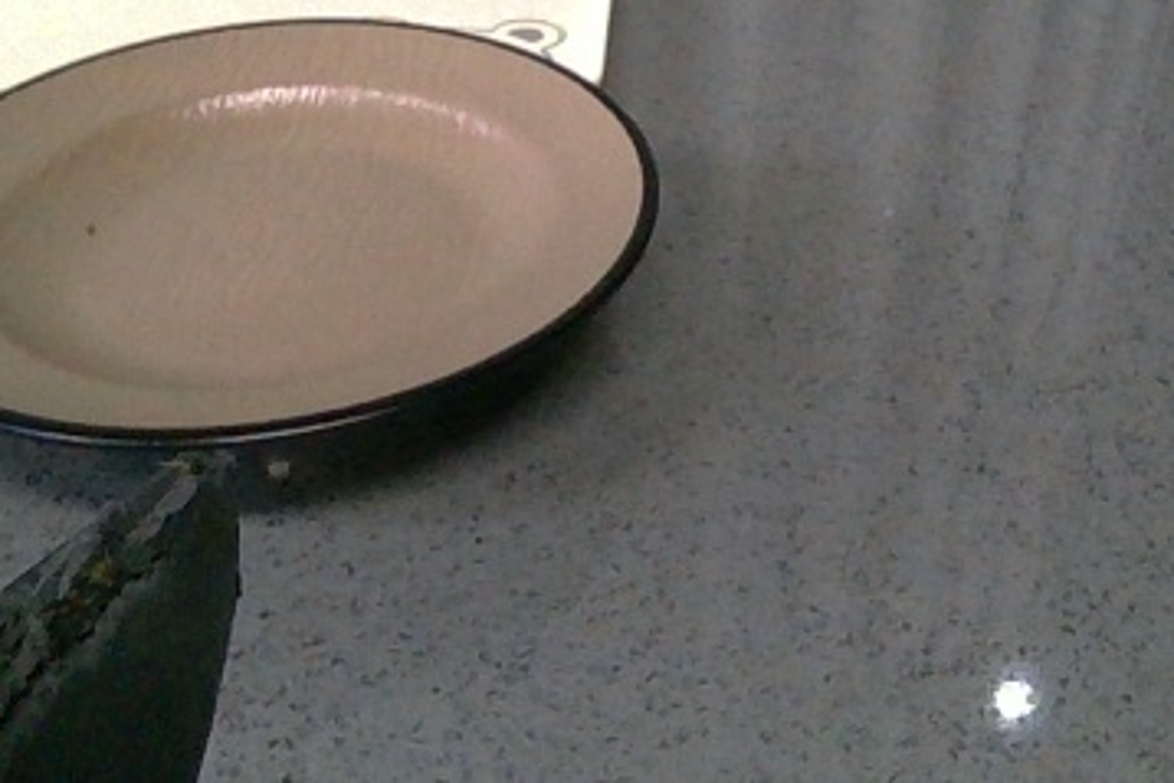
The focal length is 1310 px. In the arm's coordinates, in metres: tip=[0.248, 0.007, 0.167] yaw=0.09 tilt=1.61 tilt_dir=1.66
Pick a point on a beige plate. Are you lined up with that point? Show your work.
Beige plate: pixel (250, 234)
Spot straight below the gripper: below the image
Gap right in the image ≈ -0.133 m
Gap up in the image ≈ 0.283 m
Image right, in the arm's axes = (cos(yaw), sin(yaw)) = (cos(0.09), sin(0.09)) = (0.996, 0.090)
Image up, in the arm's axes = (-sin(yaw), cos(yaw)) = (-0.090, 0.996)
Move = gap right × image right + gap up × image up = -0.133 × (0.996, 0.090) + 0.283 × (-0.090, 0.996) = (-0.158, 0.270) m
Target = tip + move = (0.248, 0.007) + (-0.158, 0.270) = (0.090, 0.277) m
Distance to move = √((-0.158)² + 0.270²) = 0.313 m
Lined up (within 0.02 m)? 0.313 ≥ 0.02, so no
